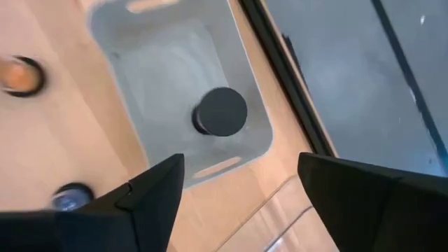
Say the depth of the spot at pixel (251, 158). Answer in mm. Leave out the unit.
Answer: 246
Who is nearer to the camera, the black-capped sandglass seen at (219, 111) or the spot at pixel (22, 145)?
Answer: black-capped sandglass seen at (219, 111)
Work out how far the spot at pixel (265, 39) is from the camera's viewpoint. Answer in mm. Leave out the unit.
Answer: 316
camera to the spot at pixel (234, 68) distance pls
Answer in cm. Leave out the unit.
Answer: 28.0
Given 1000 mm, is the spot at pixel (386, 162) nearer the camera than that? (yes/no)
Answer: No.
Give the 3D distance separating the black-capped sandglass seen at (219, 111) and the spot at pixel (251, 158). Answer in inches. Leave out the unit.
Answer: 2.6
